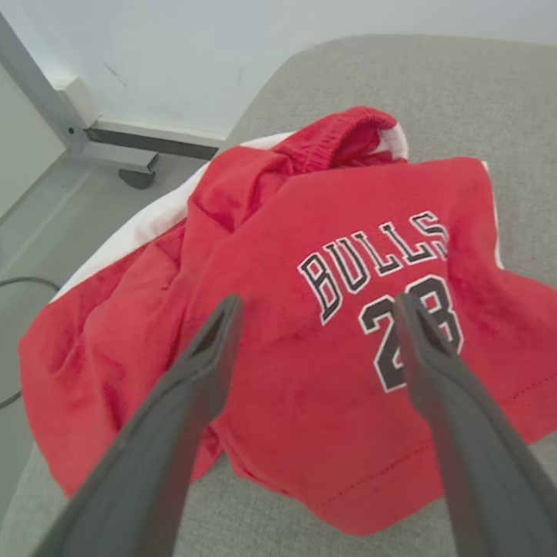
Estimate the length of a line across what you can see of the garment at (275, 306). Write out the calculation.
Real size ~ 17.6 cm
Endpoints: (198, 173), (399, 519)
Apparent size = sqrt((399 - 198)**2 + (519 - 173)**2) = 400 px
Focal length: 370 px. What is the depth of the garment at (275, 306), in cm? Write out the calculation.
Depth = focal length * real size / apparent size = 370 * 17.6 / 400 = 16.3 cm
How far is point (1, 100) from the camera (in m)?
0.55
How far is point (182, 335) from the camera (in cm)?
12.8
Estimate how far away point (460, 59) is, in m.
0.30
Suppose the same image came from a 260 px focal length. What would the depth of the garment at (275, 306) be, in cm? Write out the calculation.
Depth = focal length * real size / apparent size = 260 * 17.6 / 400 = 11.4 cm
